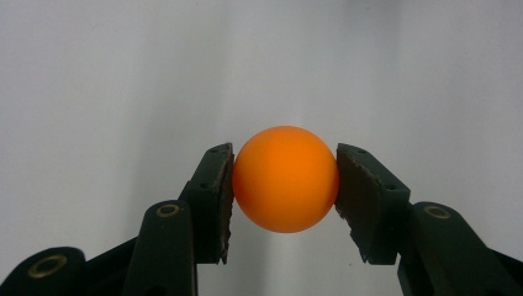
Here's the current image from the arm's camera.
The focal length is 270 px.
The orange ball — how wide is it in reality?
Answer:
1.3 in
